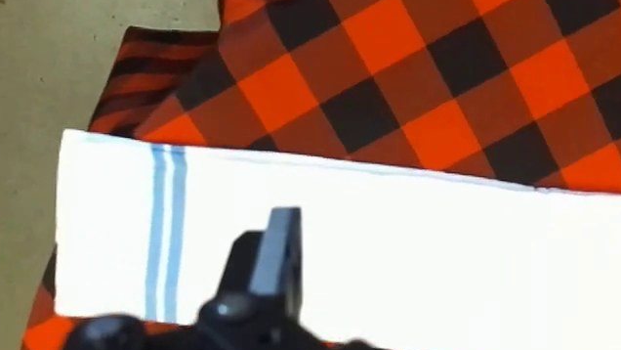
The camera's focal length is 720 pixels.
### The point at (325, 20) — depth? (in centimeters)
46.1

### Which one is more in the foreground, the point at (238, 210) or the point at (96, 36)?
point at (238, 210)

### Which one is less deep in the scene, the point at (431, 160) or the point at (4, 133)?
point at (431, 160)

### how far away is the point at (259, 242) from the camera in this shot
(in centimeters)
14.5

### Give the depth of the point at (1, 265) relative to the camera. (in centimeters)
137.9

